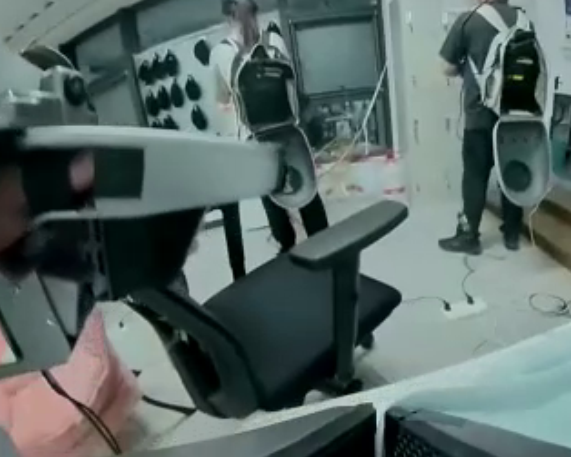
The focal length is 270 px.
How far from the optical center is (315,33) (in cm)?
253.5

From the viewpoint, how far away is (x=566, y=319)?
2.466 ft

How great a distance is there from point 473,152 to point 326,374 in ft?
4.60

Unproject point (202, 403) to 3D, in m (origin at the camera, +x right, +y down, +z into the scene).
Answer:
(-0.206, 0.372, 0.560)

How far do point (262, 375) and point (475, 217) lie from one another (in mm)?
1507

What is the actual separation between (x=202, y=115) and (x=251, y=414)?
118.36 inches

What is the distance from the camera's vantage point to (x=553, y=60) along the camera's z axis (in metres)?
1.76

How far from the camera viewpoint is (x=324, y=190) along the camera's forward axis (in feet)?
8.21

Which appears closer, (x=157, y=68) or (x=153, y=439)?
(x=153, y=439)

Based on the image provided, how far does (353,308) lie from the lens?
499mm

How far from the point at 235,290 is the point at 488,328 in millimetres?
1034

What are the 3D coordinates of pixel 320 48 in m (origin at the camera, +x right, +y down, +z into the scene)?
(0.243, -1.786, 2.572)

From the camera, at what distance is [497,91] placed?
987 millimetres

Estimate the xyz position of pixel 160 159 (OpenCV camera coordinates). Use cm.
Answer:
(-4.6, -2.5, 10.5)

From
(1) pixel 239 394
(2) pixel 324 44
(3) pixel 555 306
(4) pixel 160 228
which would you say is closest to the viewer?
(4) pixel 160 228

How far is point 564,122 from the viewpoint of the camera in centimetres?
192.5

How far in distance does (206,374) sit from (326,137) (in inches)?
104.28

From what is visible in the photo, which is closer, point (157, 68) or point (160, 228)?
point (160, 228)

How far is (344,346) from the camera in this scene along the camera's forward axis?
527mm

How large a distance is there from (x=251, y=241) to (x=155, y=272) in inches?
90.94

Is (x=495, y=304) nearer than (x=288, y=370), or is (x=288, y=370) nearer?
(x=288, y=370)

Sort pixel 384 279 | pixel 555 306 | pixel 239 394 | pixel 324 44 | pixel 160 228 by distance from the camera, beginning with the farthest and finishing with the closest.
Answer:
pixel 324 44, pixel 384 279, pixel 555 306, pixel 239 394, pixel 160 228

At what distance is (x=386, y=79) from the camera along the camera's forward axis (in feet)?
8.11
